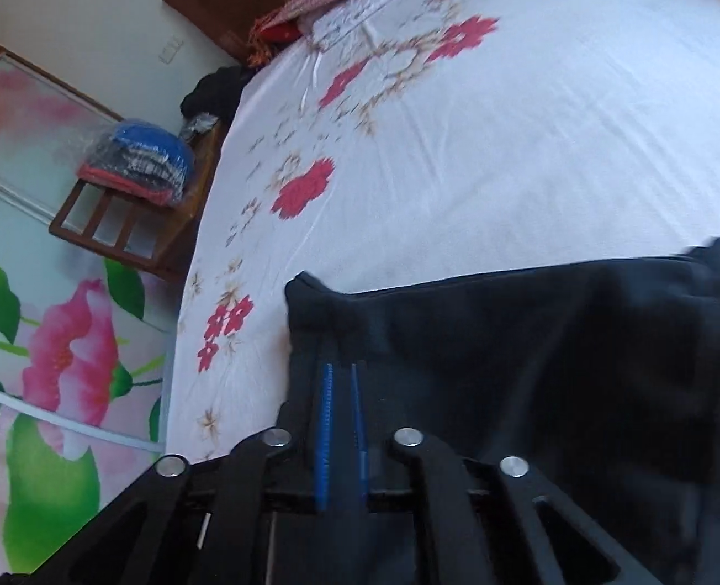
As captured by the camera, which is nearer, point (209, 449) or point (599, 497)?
point (599, 497)

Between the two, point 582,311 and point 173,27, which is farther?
point 173,27

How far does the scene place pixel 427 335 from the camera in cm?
20.7

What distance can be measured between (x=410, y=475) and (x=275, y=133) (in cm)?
63.9

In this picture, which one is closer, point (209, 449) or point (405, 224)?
point (405, 224)

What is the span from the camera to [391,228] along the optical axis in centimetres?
27.9

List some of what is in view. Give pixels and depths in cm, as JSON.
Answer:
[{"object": "bed", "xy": [507, 140], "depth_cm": 23.4}]

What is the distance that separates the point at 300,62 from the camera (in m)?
0.756

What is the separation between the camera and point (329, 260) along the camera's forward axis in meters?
0.314

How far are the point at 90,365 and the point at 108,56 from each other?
5.354ft

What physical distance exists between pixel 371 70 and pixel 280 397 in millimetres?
468

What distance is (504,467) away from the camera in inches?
2.58

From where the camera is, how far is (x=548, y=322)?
164 mm

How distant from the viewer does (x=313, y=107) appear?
0.521 m

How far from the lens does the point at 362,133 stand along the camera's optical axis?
0.374m

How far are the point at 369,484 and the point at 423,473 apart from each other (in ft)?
0.039

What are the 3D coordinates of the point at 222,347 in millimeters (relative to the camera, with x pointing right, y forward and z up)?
(-163, 380, -66)

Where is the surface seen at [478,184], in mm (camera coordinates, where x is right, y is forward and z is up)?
(90, 237, 80)
